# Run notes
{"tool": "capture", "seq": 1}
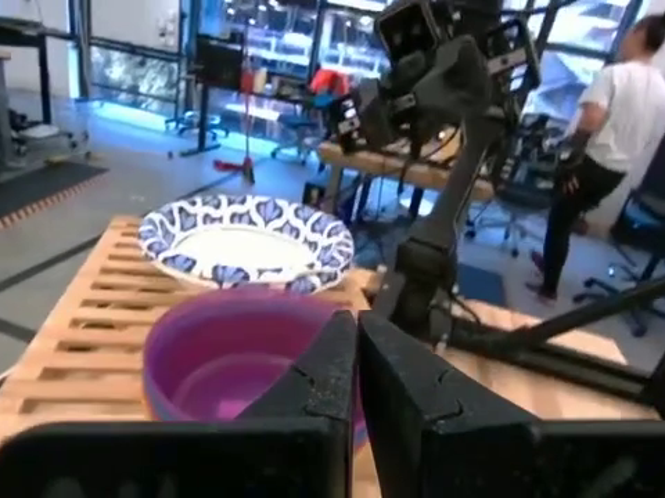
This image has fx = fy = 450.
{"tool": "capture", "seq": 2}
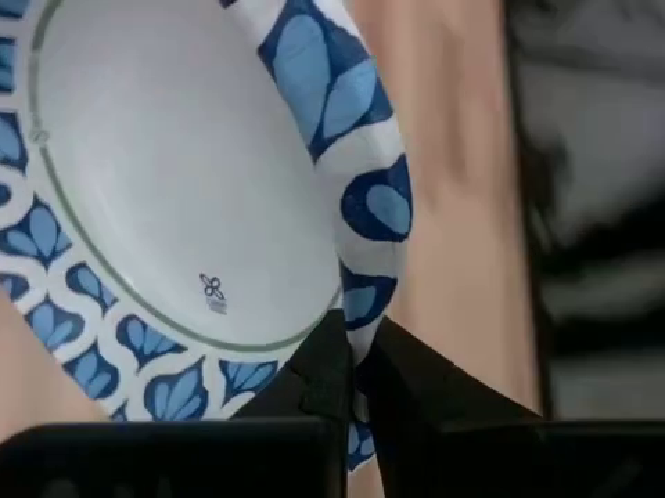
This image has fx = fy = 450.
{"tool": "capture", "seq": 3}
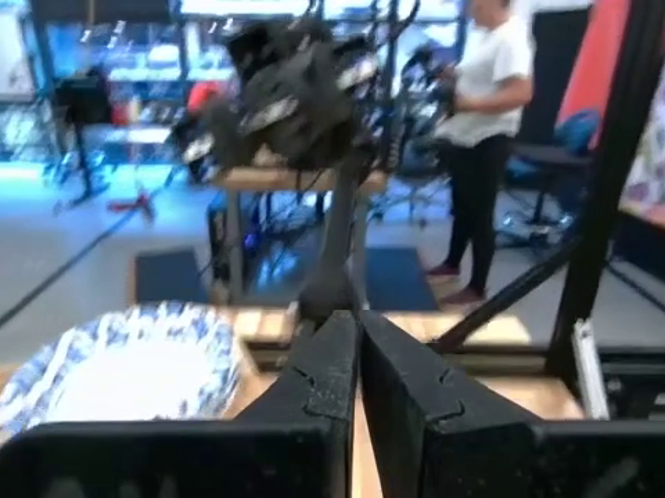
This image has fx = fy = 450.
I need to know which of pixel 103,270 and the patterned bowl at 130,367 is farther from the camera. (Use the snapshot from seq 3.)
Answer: pixel 103,270
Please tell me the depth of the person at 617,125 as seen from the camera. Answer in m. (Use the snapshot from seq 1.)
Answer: 2.48 m
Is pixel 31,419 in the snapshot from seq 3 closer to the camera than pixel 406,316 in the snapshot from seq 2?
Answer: yes
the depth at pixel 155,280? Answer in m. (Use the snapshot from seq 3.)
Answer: 2.72 m
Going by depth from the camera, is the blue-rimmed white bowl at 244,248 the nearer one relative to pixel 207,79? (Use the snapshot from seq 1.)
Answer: yes
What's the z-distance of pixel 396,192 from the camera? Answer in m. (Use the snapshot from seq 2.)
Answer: 0.08 m
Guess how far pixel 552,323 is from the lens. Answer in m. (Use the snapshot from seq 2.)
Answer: 0.49 m
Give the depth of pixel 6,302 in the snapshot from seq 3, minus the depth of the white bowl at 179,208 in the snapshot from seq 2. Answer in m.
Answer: 2.23 m
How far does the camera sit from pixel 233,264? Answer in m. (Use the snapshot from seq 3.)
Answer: 2.20 m
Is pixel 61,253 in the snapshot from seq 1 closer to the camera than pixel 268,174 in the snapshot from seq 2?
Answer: no
